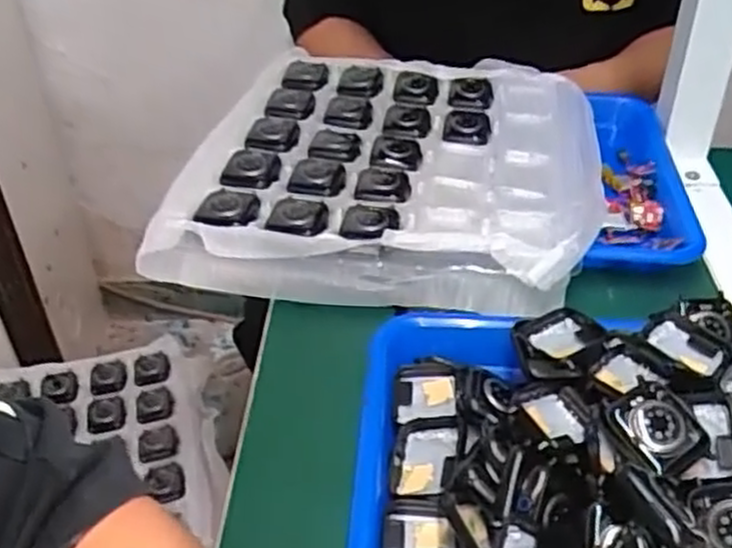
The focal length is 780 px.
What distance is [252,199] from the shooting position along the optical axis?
537 mm

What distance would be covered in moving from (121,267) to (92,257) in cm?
5.7

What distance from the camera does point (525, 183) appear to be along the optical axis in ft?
1.863

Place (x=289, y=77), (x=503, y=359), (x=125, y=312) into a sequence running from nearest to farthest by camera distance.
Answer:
(x=503, y=359), (x=289, y=77), (x=125, y=312)

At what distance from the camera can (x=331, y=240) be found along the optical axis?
1.609ft

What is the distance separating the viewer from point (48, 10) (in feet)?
4.366

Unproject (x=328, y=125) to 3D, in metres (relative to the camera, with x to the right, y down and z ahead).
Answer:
(-0.029, -0.119, 0.628)

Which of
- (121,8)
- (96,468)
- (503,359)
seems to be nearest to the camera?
(96,468)

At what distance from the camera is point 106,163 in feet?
4.660

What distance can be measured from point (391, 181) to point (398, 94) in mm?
143

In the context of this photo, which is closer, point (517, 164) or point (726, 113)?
point (517, 164)

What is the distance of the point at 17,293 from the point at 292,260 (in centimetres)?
86.8

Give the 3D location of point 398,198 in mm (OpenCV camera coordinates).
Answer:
(22, -52, 542)

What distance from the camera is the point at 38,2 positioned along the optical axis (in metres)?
1.317

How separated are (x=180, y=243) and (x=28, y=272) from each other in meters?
0.867

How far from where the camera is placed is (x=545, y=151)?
609 millimetres

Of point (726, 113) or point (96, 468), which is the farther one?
point (726, 113)

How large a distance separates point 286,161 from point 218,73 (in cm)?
78.2

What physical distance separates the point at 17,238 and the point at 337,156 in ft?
2.656

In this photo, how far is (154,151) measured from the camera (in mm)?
1411

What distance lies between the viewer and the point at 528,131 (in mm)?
642

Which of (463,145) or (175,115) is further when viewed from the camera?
(175,115)

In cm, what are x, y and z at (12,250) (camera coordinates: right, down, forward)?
(-53.5, -3.6, 122.2)
